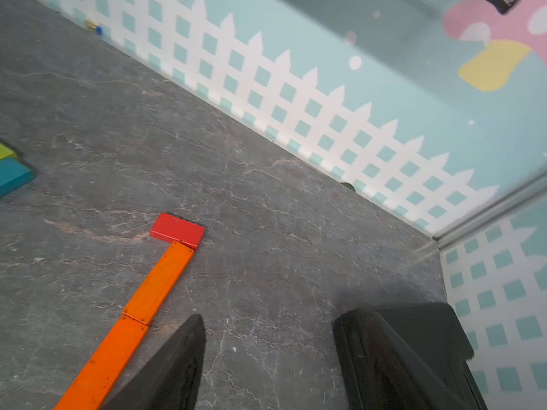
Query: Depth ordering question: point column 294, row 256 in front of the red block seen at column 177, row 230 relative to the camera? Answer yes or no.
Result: no
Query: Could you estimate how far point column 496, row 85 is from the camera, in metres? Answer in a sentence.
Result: From the viewpoint of this photo, point column 496, row 85 is 0.366 metres away.
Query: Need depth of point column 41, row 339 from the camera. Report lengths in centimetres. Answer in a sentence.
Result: Point column 41, row 339 has a depth from the camera of 23.9 centimetres.
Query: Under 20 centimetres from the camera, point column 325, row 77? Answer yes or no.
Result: no
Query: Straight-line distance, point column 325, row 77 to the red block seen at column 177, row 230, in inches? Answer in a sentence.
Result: The red block seen at column 177, row 230 lies at a distance from point column 325, row 77 of about 14.6 inches.
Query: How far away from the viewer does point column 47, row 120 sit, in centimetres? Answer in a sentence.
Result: From the lens, point column 47, row 120 is about 36.7 centimetres away.
